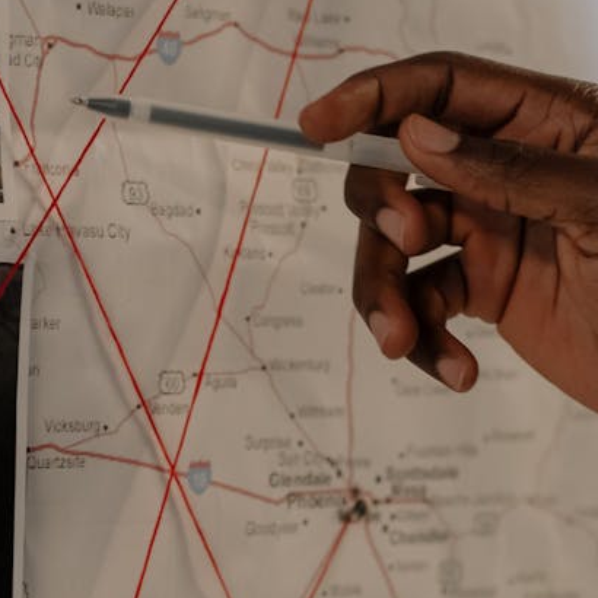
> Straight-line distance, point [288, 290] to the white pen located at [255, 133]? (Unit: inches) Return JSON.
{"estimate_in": 3.0}
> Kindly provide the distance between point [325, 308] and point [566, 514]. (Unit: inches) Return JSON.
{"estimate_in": 5.2}
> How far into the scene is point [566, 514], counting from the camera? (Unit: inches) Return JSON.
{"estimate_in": 30.3}
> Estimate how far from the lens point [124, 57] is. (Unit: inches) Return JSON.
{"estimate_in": 26.5}
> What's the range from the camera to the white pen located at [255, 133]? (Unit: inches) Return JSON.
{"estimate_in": 25.5}
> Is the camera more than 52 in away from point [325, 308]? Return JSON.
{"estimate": false}
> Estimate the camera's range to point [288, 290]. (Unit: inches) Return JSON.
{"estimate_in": 27.9}
